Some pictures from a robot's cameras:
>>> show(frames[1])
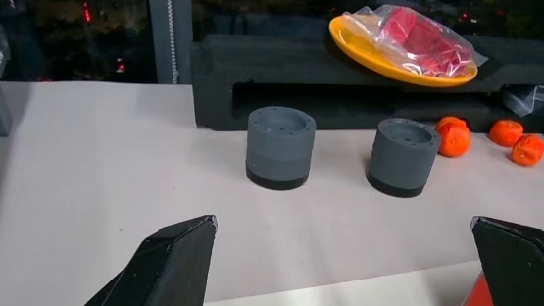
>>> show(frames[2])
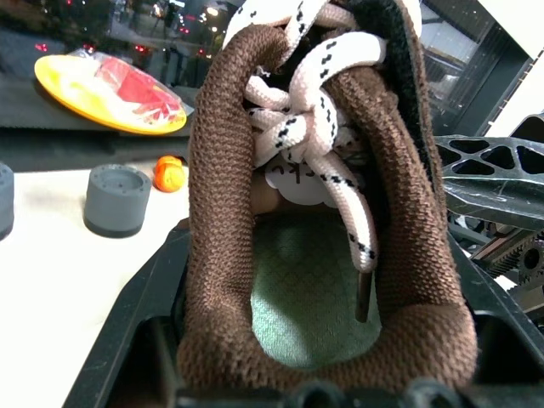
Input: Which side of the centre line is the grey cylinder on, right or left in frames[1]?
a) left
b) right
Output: b
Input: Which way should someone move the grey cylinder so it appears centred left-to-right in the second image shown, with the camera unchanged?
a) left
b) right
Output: b
